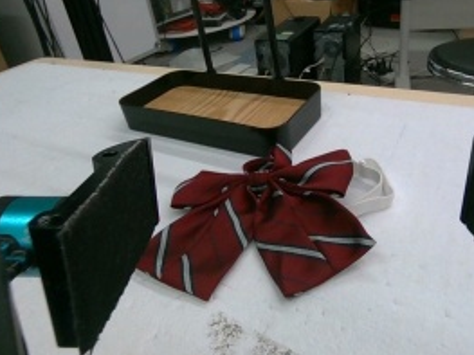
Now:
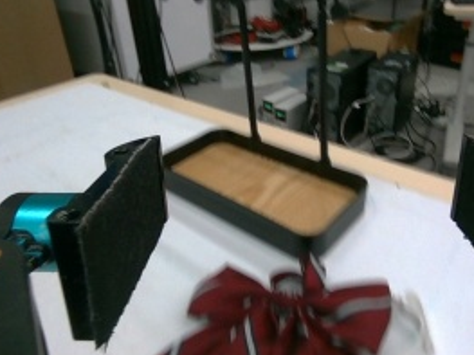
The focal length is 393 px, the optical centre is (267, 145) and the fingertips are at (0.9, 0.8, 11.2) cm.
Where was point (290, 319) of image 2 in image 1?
[265, 190]
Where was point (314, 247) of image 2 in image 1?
[280, 139]
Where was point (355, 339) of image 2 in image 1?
[325, 188]
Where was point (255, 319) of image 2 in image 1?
[234, 199]
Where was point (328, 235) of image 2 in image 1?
[291, 127]
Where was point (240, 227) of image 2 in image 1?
[212, 146]
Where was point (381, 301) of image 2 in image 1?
[343, 161]
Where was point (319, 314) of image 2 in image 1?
[291, 181]
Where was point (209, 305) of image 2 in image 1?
[191, 198]
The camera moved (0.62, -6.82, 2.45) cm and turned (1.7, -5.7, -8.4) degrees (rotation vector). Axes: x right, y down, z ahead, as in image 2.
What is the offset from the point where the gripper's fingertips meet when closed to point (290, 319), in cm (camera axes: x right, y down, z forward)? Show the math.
Same point in image 1: (265, 190)
Lens distortion: small
With the camera's turn undone = (265, 190) rotated by (-1.7, 5.7, 8.4) degrees = (297, 204)
Parallax in y = 204 - 319 = -115 px
Pixels from centre = 204 - 145 = 59 px
Depth = (focal length × move down - pixels from centre × move ahead) / parallax = (393 × (-6.82) - 59 × 2.45) / (-115) = (-2680.26 - 144.55) / (-115) = -2824.81 / (-115) = 24.6 cm
Right of the camera ≈ 1.5 cm
Down from the camera ≈ 11.0 cm
From the fingertips = (right, down, depth) - fingertips = (1.5, 11.0, 24.6) - (0.9, 0.8, 11.2) = (0.6, 10.2, 13.4) cm
Is that point where the fingertips would close? no
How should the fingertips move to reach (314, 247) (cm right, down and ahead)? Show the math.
Same point in image 1: (280, 139)
Lens distortion: small
With the camera's turn undone = (280, 139) rotated by (-1.7, 5.7, 8.4) degrees = (319, 155)
Parallax in y = 155 - 247 = -92 px
Pixels from centre = 155 - 145 = 10 px
Depth = (focal length × move down - pixels from centre × move ahead) / parallax = (393 × (-6.82) - 10 × 2.45) / (-92) = (-2680.26 - 24.5) / (-92) = -2704.76 / (-92) = 29.4 cm
Right of the camera = (x - centre x) × depth / focal length = (314 - 267) × 29.4 / 393 = 3.5 cm
Down from the camera = (y - centre y) × depth / focal length = (247 - 145) × 29.4 / 393 = 7.6 cm
From the fingertips = (right, down, depth) - fingertips = (3.5, 7.6, 29.4) - (0.9, 0.8, 11.2) = (2.6, 6.8, 18.2) cm
Is that point where the fingertips would close? no
